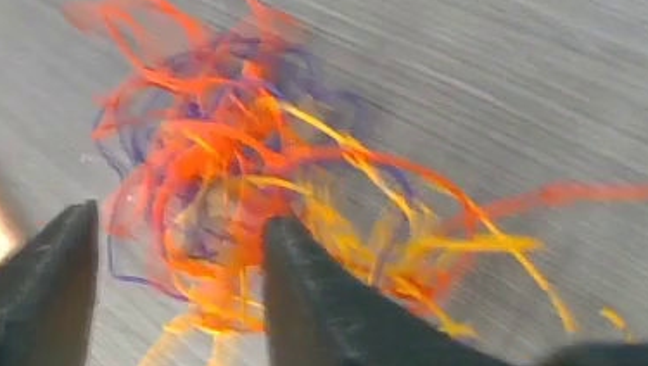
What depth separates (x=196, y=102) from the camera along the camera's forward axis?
32.3cm

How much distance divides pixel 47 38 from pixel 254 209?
156 mm

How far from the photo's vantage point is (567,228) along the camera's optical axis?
0.858 feet

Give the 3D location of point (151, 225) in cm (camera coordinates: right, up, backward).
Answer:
(-7.6, -1.9, -32.3)

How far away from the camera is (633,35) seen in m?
0.262

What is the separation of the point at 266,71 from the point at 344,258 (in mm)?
85

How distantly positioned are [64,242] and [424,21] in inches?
8.05

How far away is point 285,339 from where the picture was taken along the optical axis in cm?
8.5

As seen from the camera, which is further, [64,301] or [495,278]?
[495,278]

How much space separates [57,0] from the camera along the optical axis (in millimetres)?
367

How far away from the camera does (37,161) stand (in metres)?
0.357

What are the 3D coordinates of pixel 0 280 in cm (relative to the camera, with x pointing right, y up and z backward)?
(-4.4, -1.4, -9.8)

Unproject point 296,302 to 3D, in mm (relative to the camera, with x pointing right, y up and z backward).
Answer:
(-4, -16, -100)

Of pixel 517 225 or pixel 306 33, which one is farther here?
pixel 306 33

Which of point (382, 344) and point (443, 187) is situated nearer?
point (382, 344)

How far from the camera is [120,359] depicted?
32.1 centimetres

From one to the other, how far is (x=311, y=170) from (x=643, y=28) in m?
0.123

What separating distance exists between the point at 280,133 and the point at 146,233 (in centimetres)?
7.6

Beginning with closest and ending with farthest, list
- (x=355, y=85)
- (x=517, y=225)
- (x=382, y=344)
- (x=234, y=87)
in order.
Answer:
(x=382, y=344) < (x=517, y=225) < (x=355, y=85) < (x=234, y=87)

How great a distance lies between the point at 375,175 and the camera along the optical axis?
11.37 inches

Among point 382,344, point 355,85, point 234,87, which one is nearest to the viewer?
point 382,344

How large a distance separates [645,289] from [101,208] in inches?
8.61

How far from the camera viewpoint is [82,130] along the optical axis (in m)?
0.348
